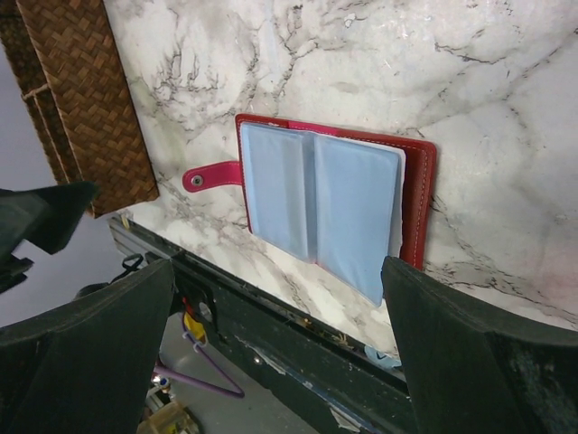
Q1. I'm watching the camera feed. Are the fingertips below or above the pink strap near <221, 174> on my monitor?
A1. below

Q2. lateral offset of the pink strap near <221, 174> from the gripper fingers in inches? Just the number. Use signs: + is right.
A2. -2

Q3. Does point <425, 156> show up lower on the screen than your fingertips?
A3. no

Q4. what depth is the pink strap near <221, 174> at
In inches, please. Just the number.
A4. 12

